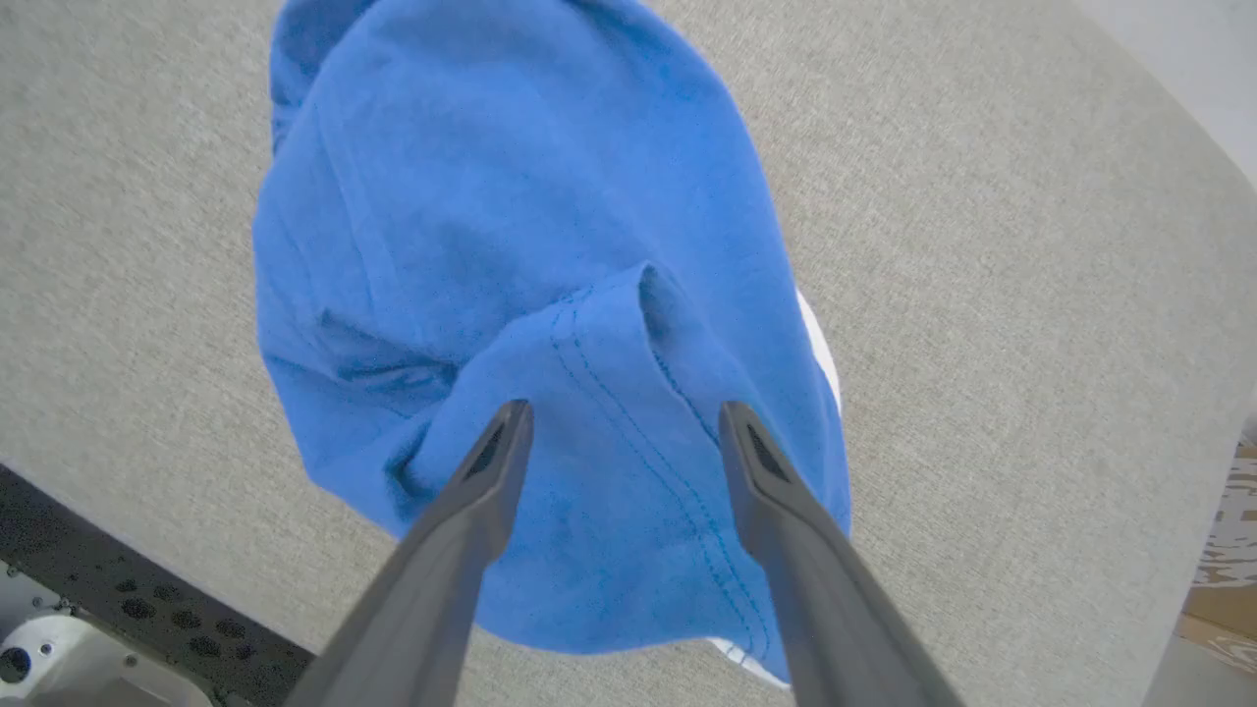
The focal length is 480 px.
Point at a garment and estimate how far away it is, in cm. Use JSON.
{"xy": [517, 239], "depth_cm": 11.9}
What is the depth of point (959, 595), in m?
0.21
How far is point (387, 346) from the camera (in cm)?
12.7
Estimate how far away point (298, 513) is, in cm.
17.6
